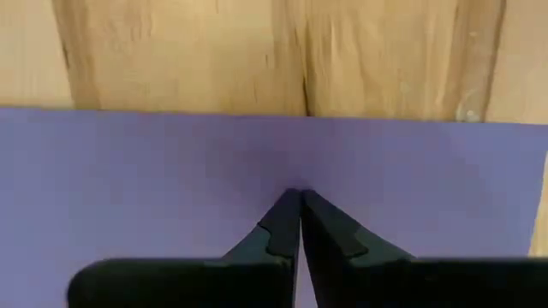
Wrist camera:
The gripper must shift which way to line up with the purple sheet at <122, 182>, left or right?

My answer: left.

